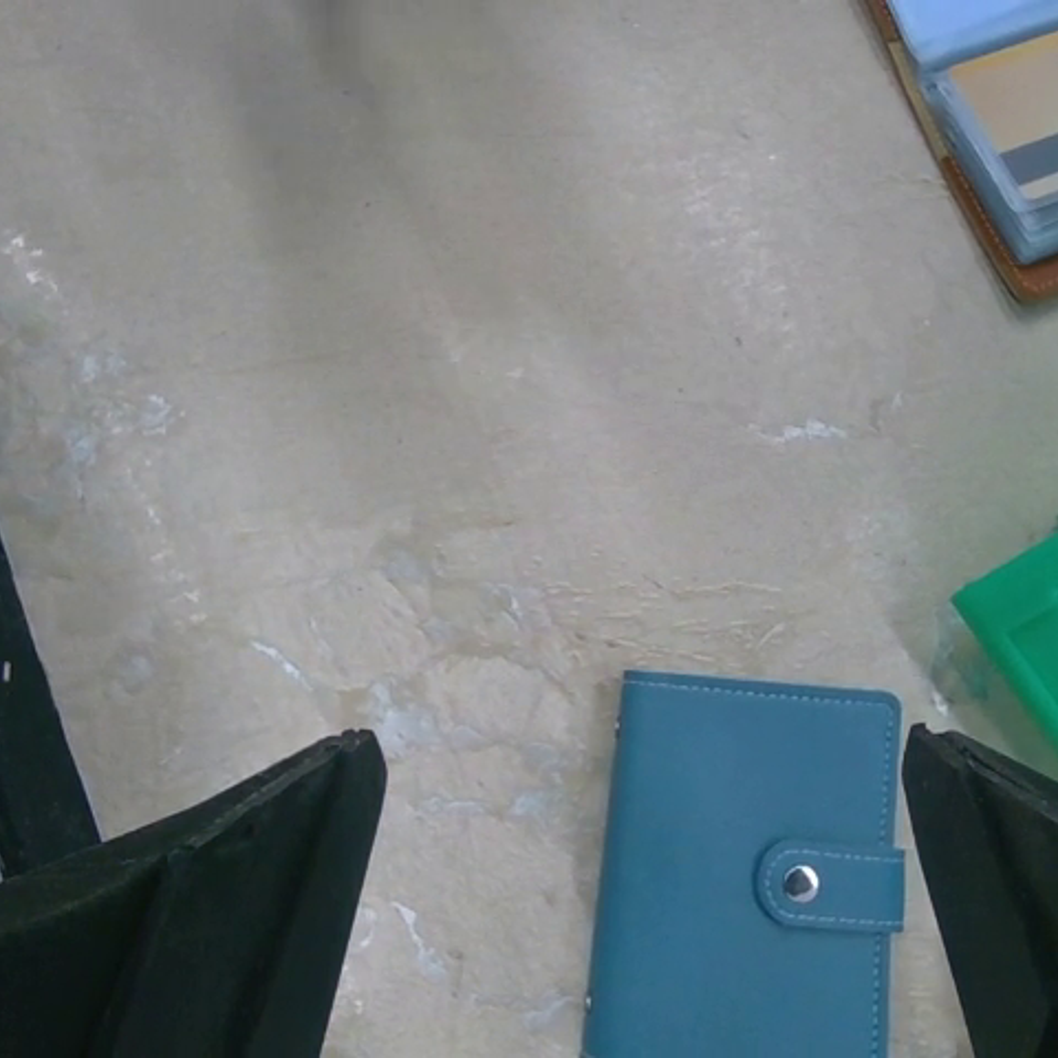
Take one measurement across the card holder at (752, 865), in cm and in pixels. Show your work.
True size ~ 7.9 cm
Edge pixels: (603, 863), (902, 888)
Size in pixels = sqrt((902 - 603)**2 + (888 - 863)**2) = 300 px
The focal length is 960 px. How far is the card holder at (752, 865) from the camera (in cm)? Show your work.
Depth = focal length * true size / size in pixels = 960 * 7.9 / 300 = 25.3 cm
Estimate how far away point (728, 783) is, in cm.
25.6
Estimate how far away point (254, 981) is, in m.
0.10
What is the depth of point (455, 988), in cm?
26.2
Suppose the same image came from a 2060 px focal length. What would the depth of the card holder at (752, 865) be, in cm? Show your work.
Depth = focal length * true size / size in pixels = 2060 * 7.9 / 300 = 54.2 cm
